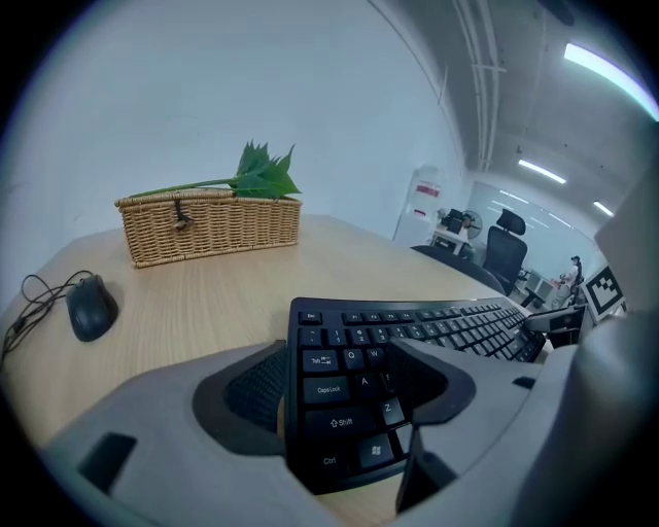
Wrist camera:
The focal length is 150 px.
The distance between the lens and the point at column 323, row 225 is 52.9 cm.
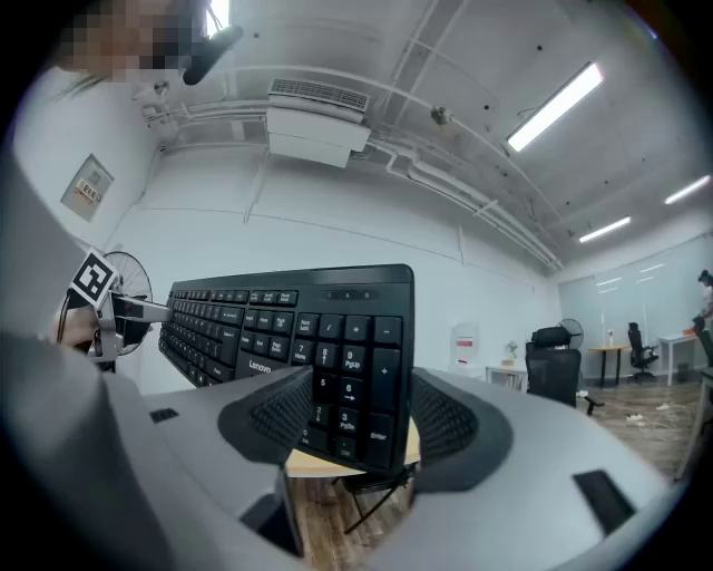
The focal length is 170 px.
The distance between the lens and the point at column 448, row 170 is 161.0 cm.
